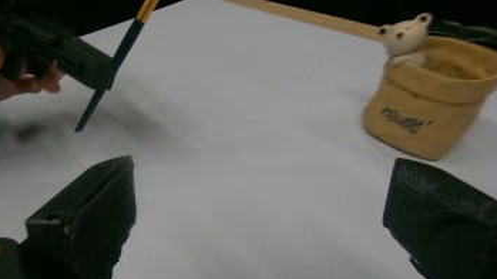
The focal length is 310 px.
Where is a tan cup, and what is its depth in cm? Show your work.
Location: (420, 113)
Endpoints: (403, 151), (459, 40)
Apparent size = √((459 - 403)² + (151 - 40)²) = 124 px
Physical size ≈ 9.9 cm
Depth = focal length × physical size / apparent size = 310 × 9.9 / 124 = 24.8 cm
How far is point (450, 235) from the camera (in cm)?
6.8
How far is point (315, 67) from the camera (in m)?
0.394
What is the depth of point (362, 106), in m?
0.327
